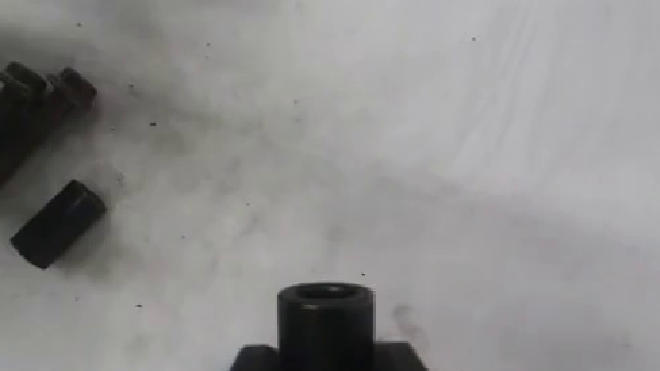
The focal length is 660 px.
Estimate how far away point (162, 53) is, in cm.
28.0
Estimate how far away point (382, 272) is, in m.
0.280
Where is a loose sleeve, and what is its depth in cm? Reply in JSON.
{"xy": [58, 222], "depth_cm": 25.7}
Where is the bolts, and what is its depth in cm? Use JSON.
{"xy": [71, 94], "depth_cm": 26.3}
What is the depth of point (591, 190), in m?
0.290
